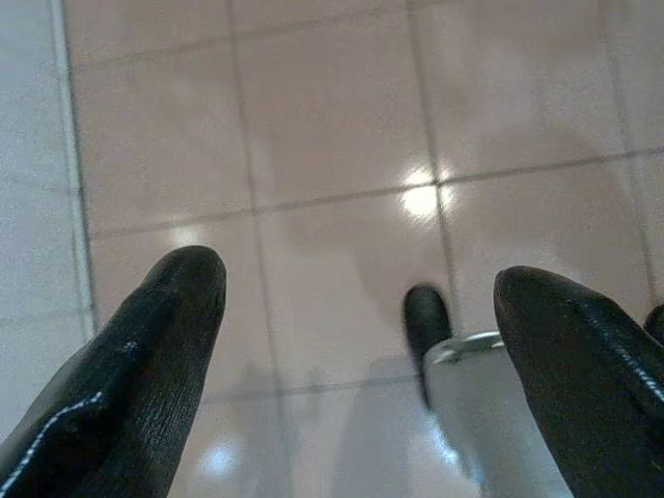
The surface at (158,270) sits 0.09 meters from the camera.
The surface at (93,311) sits 0.70 meters from the camera.
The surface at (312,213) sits 0.67 meters from the camera.
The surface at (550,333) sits 0.08 meters from the camera.
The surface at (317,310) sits 0.66 meters from the camera.
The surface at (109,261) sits 0.72 meters from the camera.
